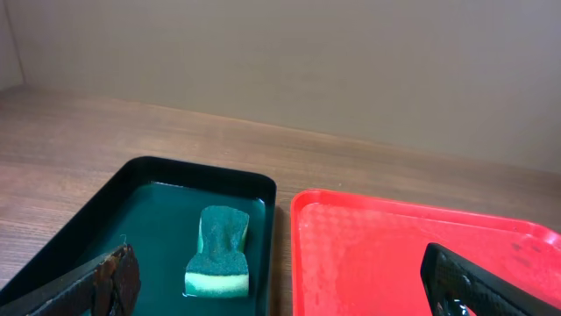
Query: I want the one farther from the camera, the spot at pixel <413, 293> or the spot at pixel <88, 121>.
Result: the spot at pixel <88, 121>
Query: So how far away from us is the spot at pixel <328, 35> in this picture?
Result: roughly 52.4 centimetres
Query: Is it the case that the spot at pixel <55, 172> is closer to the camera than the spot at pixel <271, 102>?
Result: yes
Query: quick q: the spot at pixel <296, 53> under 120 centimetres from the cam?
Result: yes
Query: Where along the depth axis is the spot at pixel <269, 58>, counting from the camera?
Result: roughly 54.5 centimetres
